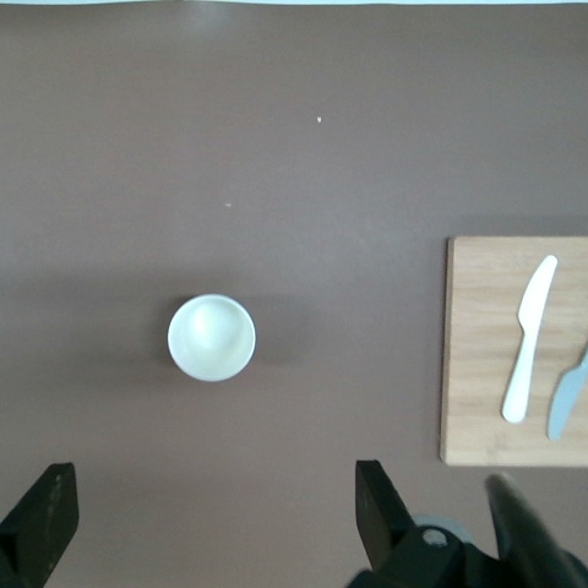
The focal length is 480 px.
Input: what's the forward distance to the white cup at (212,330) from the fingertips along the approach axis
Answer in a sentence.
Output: The approach-axis offset between the TCP and the white cup at (212,330) is 29.5 centimeters.
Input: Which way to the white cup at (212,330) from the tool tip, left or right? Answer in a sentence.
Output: To grasp the white cup at (212,330), the jaws have to slide left.
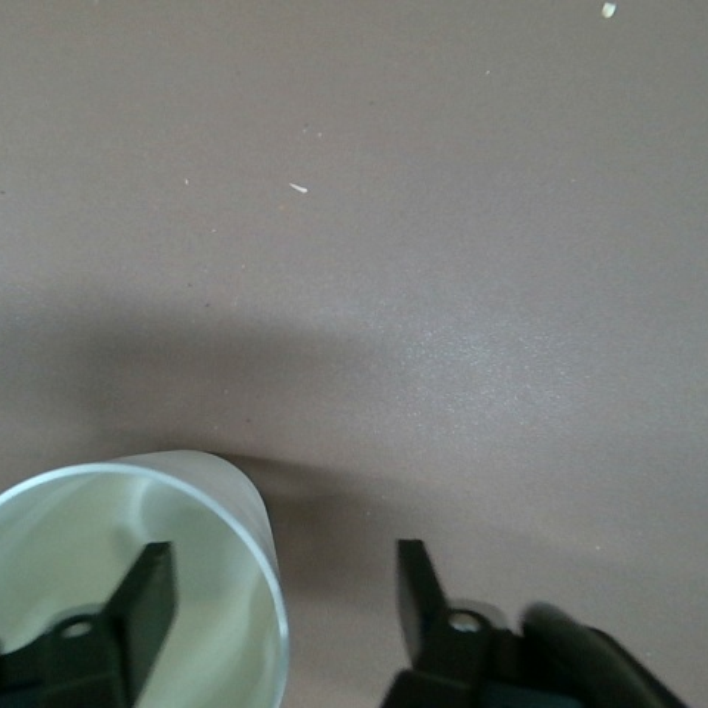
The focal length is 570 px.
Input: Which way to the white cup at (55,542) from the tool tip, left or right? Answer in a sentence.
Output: To grasp the white cup at (55,542), the jaws have to slide left.
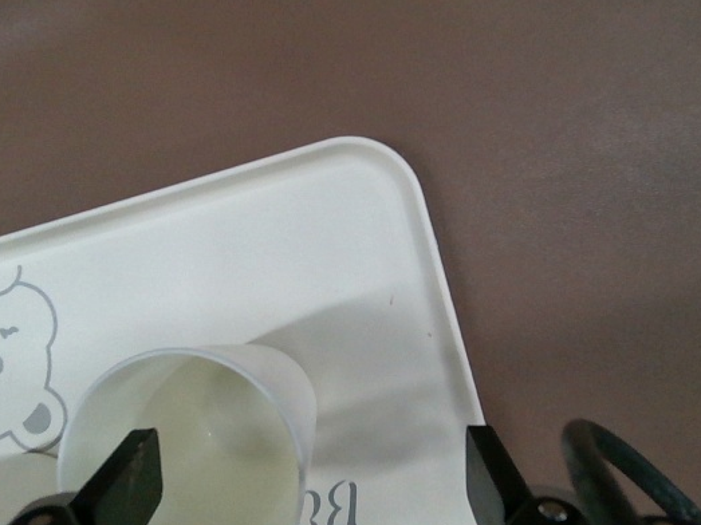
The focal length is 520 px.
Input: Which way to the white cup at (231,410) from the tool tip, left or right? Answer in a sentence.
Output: To grasp the white cup at (231,410), the jaws have to slide left.
